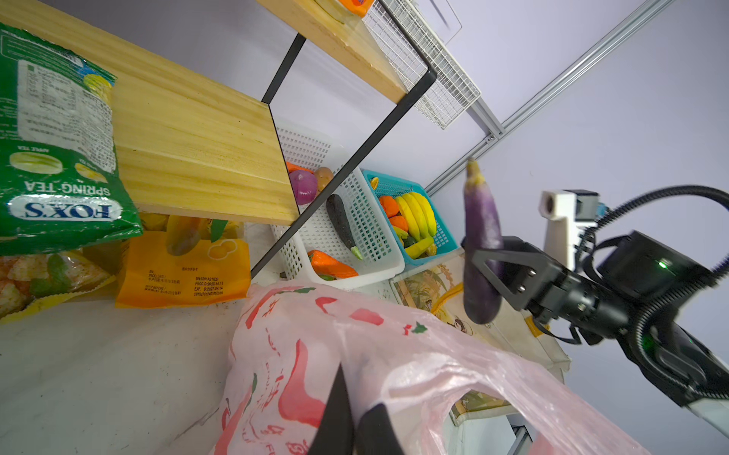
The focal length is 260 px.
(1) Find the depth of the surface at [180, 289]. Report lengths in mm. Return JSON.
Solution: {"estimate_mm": 286}
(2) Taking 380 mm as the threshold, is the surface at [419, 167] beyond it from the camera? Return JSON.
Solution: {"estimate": true}
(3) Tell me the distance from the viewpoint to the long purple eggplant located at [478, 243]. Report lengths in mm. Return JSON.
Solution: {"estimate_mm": 307}
